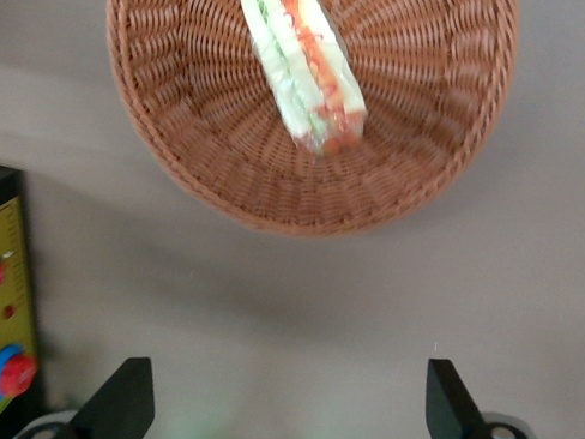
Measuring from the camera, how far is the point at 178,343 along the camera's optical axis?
0.547m

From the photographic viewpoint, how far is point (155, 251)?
494mm

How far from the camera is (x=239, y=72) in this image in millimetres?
383

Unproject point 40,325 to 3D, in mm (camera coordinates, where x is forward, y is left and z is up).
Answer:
(561, 291, -123)

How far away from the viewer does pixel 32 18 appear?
1.326 ft

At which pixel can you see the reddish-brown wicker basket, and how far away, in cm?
(433, 102), 37.9 cm

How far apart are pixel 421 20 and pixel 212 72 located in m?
0.173

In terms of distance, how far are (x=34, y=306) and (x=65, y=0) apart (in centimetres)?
33.6

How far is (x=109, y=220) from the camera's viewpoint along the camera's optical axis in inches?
19.04

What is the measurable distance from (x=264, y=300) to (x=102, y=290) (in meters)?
0.180

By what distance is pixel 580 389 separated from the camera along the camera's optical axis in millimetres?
501

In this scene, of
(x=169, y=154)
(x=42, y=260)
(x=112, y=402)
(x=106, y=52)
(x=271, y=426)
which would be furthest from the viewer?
(x=271, y=426)

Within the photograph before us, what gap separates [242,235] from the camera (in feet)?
1.548

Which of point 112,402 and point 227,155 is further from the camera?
point 227,155

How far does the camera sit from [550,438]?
54.1 cm

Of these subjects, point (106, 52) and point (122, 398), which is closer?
point (122, 398)

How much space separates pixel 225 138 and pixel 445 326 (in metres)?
0.299

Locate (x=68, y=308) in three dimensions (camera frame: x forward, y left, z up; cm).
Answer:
(54.4, 25.1, -10.1)

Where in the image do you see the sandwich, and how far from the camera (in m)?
[300, 54], 0.297 m
